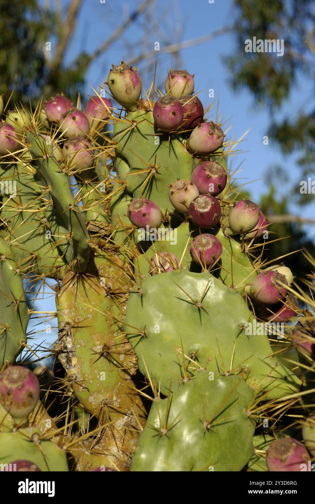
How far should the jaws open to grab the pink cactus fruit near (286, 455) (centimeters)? 4.8 cm
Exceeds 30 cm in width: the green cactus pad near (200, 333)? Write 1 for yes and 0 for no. 0
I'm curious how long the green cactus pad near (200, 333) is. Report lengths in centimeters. 24.4 cm
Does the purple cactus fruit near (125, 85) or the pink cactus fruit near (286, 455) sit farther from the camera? the purple cactus fruit
